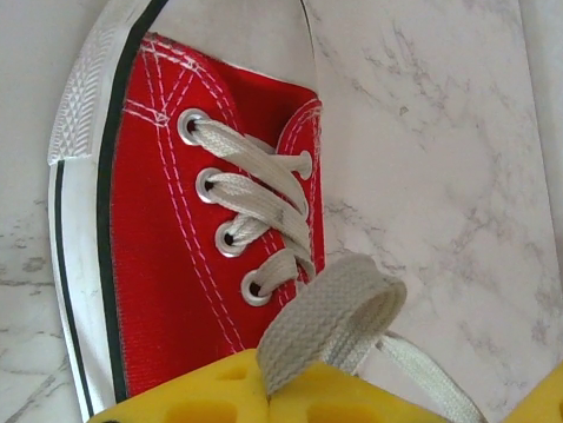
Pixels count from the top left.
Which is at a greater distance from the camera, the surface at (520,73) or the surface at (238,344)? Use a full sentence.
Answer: Seen from the camera, of the surface at (520,73) and the surface at (238,344) the further one is the surface at (520,73).
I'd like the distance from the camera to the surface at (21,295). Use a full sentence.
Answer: The z-distance from the camera to the surface at (21,295) is 11.8 cm.
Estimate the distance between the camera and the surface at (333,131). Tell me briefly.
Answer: The scene depth at the surface at (333,131) is 24.6 cm.
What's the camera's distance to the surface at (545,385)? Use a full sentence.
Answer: The distance from the camera to the surface at (545,385) comes out to 10.9 cm.
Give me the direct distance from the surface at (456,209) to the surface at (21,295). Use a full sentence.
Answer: The actual distance between the surface at (456,209) and the surface at (21,295) is close to 32.3 cm.
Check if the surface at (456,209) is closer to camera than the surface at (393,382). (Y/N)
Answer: N
